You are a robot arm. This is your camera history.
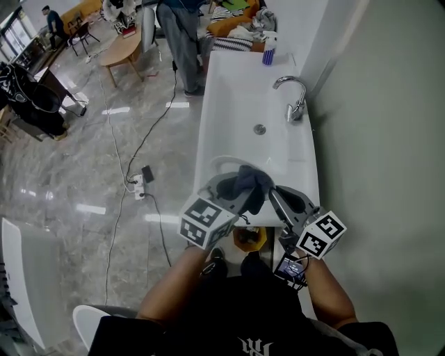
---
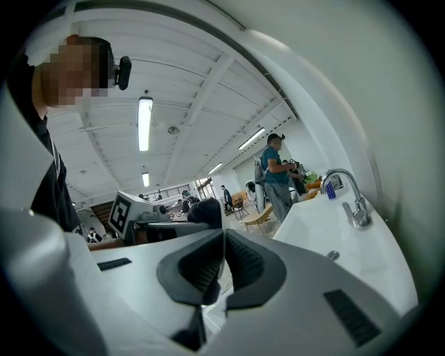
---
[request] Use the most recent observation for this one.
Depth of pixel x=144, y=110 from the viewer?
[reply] 117.1 centimeters
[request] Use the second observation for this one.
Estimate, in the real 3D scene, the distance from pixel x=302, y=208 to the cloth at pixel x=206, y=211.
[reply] 94.2 centimeters
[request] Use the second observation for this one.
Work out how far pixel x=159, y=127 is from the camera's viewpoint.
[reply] 197.5 centimeters
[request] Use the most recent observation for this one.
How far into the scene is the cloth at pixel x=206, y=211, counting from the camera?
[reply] 13.7 centimeters
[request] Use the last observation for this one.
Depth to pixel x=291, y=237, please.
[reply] 51.6 centimeters
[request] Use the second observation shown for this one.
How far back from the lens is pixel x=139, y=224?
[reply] 12.9 centimeters
